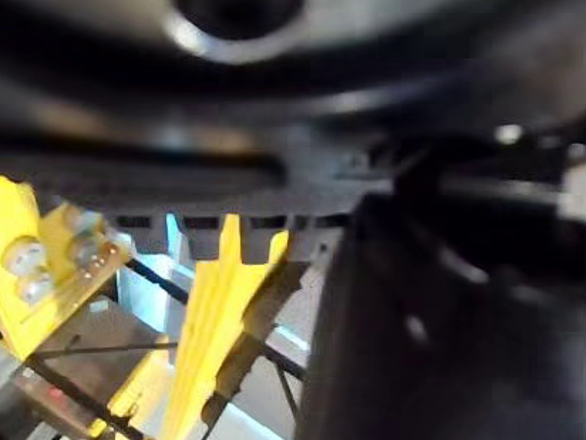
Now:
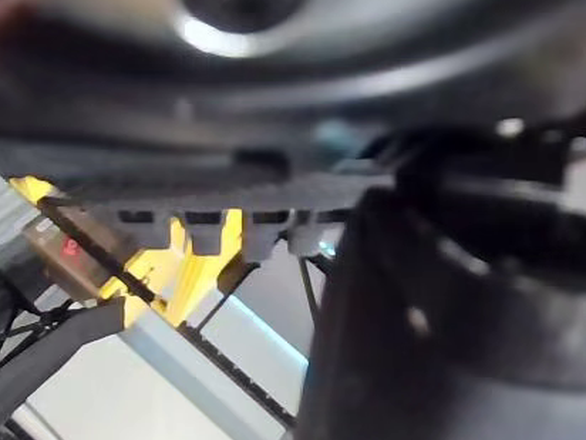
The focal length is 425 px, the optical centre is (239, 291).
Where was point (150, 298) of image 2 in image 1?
[138, 439]
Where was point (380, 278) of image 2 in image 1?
on the gripper
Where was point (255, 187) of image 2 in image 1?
on the gripper
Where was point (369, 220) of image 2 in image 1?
on the gripper
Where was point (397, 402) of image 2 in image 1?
on the gripper
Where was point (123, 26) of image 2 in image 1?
moved
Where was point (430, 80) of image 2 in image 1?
moved
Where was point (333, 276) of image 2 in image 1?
on the gripper
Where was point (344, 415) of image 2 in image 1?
on the gripper
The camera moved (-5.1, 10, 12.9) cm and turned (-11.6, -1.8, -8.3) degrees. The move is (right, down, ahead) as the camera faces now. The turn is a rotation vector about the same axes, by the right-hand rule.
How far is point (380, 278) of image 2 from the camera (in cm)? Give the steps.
Match in image 1: it moves with the camera, so can't triangulate
Depth by eye ≈ 5.2 cm
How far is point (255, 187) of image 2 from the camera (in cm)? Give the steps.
Match in image 1: it moves with the camera, so can't triangulate
Depth by eye ≈ 6.4 cm
